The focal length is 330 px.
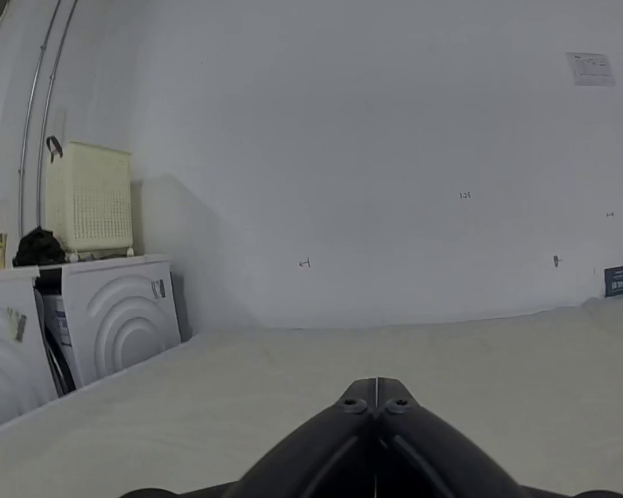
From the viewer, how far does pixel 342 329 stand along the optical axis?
1.151 meters

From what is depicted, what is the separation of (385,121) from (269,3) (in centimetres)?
91.3

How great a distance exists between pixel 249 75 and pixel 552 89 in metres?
1.323

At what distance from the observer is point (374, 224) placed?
3.992 ft

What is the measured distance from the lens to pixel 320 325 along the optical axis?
1.309m

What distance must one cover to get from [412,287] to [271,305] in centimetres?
58.7

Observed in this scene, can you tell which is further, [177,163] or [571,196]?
[177,163]

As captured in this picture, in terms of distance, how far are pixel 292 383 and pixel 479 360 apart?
0.448 meters

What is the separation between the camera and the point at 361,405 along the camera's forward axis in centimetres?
9.1

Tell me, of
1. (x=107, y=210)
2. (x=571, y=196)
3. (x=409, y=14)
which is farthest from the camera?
(x=107, y=210)

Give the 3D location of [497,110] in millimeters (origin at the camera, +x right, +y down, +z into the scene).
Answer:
(694, -536, 1037)

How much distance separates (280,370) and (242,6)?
5.530 feet

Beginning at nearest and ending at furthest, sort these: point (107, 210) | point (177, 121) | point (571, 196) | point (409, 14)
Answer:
point (571, 196) → point (409, 14) → point (107, 210) → point (177, 121)

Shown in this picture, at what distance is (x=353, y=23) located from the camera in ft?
3.961

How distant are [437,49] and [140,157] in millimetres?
1548

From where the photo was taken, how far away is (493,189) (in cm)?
106.3

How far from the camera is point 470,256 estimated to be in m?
1.102

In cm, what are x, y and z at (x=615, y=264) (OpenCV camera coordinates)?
(117.2, 7.4, 89.8)

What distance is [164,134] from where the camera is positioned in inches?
61.06

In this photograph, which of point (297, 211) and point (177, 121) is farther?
point (177, 121)

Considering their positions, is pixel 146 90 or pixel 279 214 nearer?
pixel 279 214

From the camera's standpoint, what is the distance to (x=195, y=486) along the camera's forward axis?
38.4 centimetres

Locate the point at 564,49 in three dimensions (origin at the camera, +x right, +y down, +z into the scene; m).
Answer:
(1.015, -0.848, 0.908)
